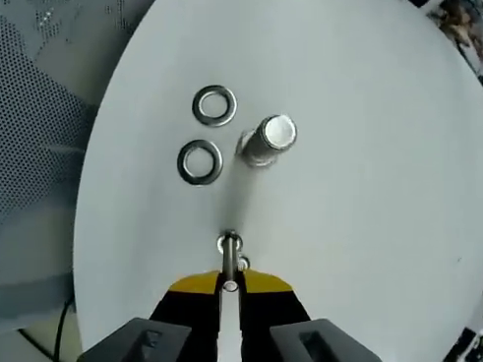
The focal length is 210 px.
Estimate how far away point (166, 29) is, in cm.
16.8
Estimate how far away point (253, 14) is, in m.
0.167
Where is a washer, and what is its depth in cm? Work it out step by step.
Position in the image: (209, 90)
Opposite edges: (193, 105), (236, 105)
Size in pixels = 236 - 193 = 43 px
Physical size ≈ 3.6 cm
Distance from the camera = focal length × physical size / size in pixels = 210 × 3.6 / 43 = 17.6 cm
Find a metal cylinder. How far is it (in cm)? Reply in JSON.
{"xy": [261, 145], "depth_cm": 10.8}
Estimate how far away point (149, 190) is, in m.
0.168
